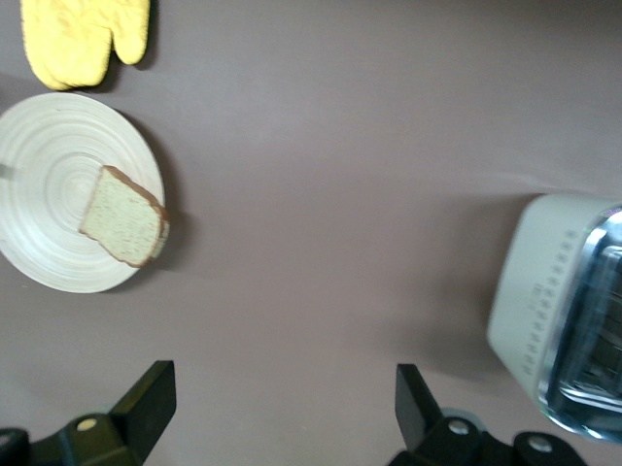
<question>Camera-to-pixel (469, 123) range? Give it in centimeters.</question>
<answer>52.1 centimetres</answer>
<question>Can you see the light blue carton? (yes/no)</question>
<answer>no</answer>
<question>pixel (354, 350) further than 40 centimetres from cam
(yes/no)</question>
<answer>yes</answer>
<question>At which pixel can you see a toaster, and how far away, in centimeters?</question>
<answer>(560, 301), 38.3 centimetres</answer>
